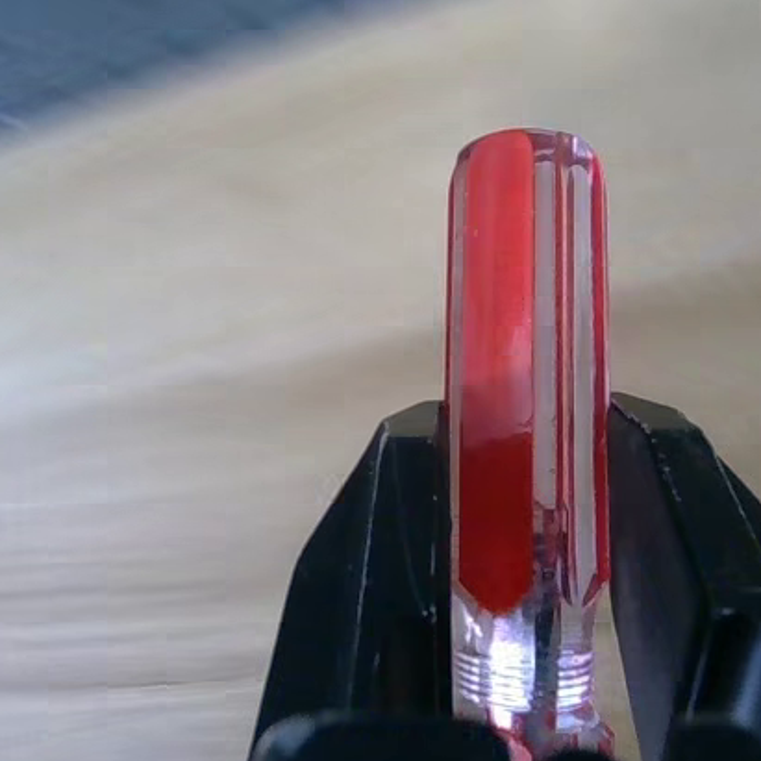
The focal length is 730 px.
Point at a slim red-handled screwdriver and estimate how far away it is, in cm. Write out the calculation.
Pixel: (500, 321)
Endpoints: (524, 128), (527, 748)
Size in pixels = √((527 - 524)² + (748 - 128)²) = 620 px
Actual size ≈ 8.2 cm
Depth = focal length · actual size / size in pixels = 730 · 8.2 / 620 = 9.7 cm
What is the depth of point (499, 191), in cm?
10.0
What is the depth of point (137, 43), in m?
0.208
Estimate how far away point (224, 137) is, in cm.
20.9
